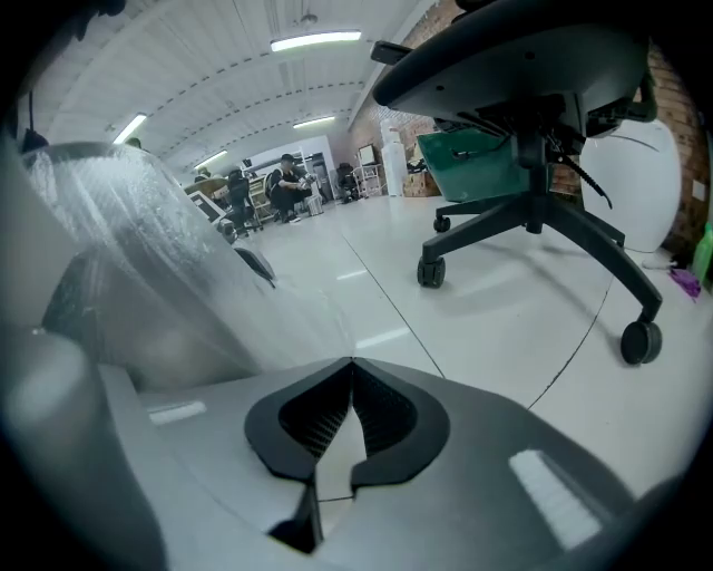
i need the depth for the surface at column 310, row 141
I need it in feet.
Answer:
It's about 14.1 feet away.
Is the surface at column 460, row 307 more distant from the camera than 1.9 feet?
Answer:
no
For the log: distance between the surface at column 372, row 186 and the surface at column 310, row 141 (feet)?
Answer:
9.1 feet or so.
